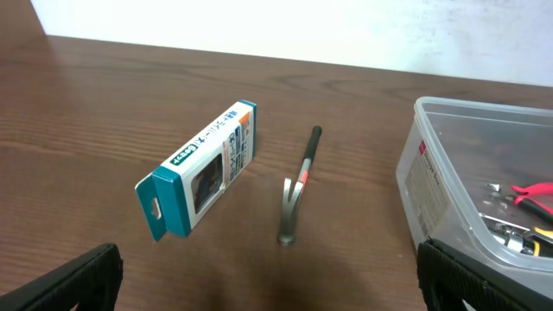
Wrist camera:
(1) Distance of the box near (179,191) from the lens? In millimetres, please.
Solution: Looks like 224 millimetres.
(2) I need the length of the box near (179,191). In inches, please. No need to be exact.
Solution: Somewhere around 6 inches.
